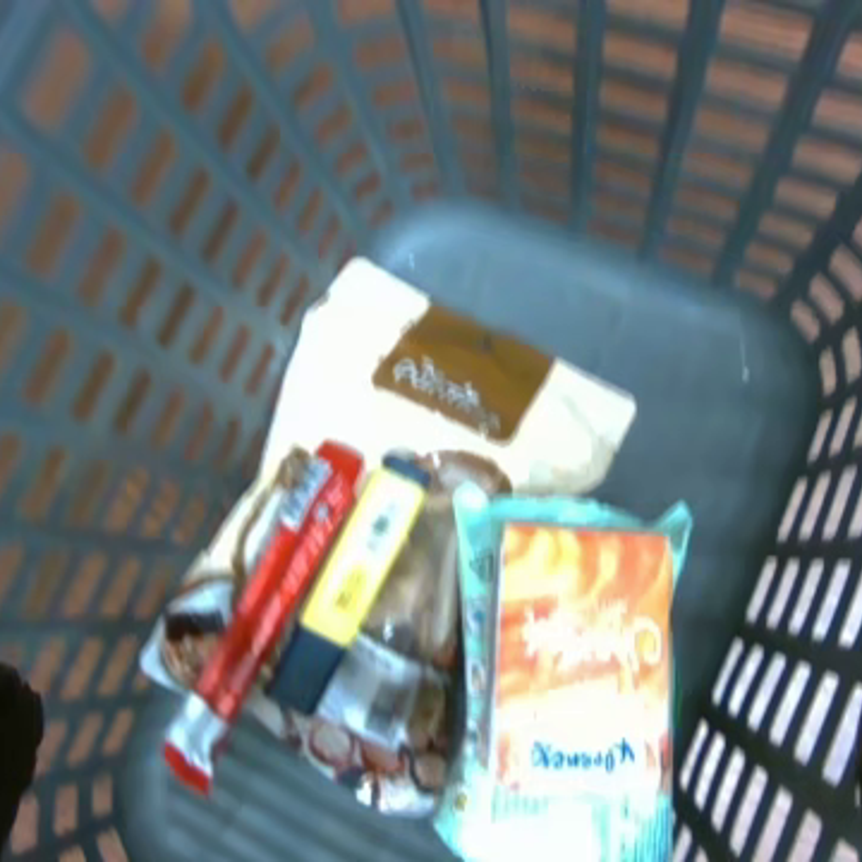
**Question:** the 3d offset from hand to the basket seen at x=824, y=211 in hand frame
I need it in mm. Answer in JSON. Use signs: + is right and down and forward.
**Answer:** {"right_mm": 141, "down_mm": -21, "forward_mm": 215}

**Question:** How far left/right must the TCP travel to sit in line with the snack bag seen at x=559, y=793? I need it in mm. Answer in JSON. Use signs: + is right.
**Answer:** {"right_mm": 37}

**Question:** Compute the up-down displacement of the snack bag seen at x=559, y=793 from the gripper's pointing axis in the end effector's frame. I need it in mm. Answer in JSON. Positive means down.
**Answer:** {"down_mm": 123}

